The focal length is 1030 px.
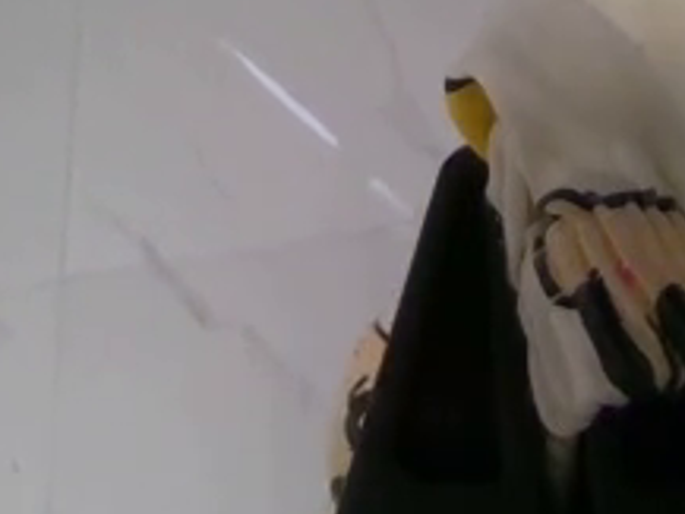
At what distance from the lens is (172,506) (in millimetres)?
1291

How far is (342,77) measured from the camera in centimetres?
136.2

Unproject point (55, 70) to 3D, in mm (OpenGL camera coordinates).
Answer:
(-420, 276, -1534)

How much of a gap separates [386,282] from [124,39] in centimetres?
56.6

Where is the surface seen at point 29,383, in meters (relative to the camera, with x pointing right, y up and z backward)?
(-0.411, -0.167, -1.412)

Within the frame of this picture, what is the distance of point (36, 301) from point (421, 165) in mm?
568

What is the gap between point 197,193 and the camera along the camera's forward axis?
1394mm

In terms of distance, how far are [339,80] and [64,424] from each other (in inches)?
22.64

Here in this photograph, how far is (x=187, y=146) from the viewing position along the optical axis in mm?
1419

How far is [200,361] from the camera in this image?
132.9 centimetres

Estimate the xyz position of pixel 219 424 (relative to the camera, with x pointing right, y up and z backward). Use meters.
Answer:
(-0.148, -0.206, -1.298)

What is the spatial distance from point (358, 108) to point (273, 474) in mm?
475

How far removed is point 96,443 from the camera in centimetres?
135.3

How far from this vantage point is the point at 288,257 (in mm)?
1322

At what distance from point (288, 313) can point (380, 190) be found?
19.3 cm

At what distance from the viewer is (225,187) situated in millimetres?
1380

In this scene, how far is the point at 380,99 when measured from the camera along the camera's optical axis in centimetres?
133.6
